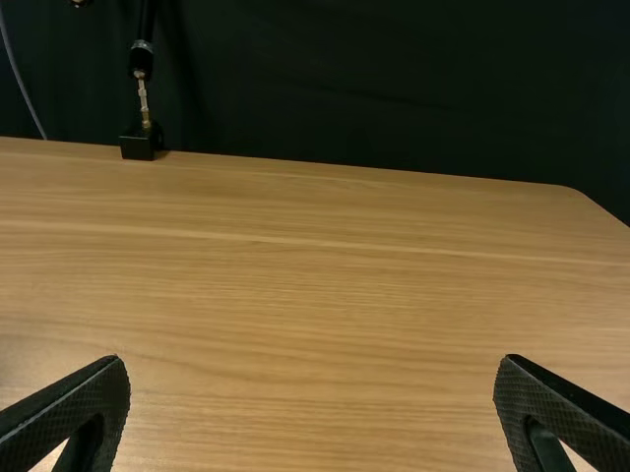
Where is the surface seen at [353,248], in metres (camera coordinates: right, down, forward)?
(0.049, 0.011, 0.420)

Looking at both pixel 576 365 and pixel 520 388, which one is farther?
pixel 576 365

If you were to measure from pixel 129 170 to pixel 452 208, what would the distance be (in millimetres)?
451

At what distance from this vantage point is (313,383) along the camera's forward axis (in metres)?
0.27

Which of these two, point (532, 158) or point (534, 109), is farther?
point (532, 158)

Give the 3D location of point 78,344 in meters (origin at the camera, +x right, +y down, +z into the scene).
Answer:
(-0.170, 0.079, 0.279)

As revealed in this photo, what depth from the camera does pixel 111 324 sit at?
0.30m

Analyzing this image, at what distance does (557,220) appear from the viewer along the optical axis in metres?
0.52

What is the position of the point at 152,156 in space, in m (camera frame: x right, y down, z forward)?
(-0.233, -0.121, 0.565)

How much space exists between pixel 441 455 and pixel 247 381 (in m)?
0.13

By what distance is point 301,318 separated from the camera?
323 mm

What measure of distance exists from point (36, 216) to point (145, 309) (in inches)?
8.22

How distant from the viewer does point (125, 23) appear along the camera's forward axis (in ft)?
1.95

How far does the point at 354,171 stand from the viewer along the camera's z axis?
601 millimetres

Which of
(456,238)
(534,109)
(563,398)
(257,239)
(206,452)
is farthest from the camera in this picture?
(534,109)

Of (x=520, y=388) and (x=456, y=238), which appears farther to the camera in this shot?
(x=456, y=238)

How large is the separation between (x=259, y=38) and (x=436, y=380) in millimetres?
564

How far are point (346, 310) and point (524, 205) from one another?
0.37 meters

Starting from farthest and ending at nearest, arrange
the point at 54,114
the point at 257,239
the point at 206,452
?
the point at 54,114 → the point at 257,239 → the point at 206,452

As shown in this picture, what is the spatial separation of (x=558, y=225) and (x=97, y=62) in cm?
74.8

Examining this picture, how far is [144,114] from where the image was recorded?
0.58 metres

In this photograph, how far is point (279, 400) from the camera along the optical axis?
256 millimetres

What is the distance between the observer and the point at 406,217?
489 millimetres
